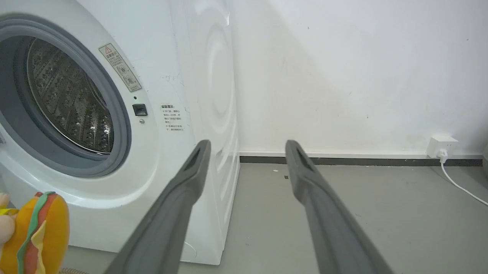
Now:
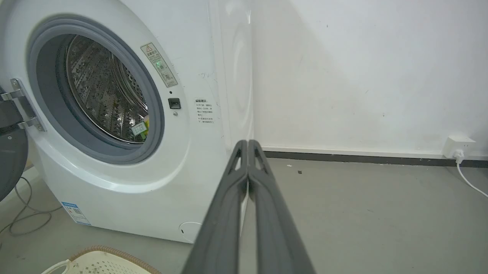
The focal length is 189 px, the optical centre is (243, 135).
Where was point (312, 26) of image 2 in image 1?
[293, 28]
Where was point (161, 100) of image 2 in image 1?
[125, 107]
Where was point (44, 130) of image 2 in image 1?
[2, 142]
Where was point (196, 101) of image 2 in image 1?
[162, 107]
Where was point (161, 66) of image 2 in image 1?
[122, 69]
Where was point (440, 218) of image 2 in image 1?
[428, 219]
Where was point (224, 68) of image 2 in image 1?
[194, 70]
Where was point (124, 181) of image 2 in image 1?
[93, 195]
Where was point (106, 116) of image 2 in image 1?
[78, 124]
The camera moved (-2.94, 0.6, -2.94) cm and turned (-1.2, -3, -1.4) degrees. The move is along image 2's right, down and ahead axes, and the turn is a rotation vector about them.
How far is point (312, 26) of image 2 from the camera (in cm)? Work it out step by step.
In image 1: (293, 28)
Lens distortion: small
Without the rotation = (293, 28) rotated by (1.2, 3, 1.4) degrees = (307, 22)
Disparity in x = 307 - 312 = -5 px, too small to triangulate
Estimated depth ≈ 69.0 cm
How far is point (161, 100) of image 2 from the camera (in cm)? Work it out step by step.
In image 1: (125, 107)
Lens distortion: small
Without the rotation = (125, 107) rotated by (1.2, 3, 1.4) degrees = (139, 101)
Disparity in x = 139 - 161 = -22 px
Pixels from centre = 139 - 243 = -104 px
Depth = (focal length * move right - pixels from centre * move ahead) / disparity = (189 * (-2.94) - (-104) * (-2.94)) / (-22) = (-555.66 - 305.76) / (-22) = -861.42 / (-22) = 39.2 cm
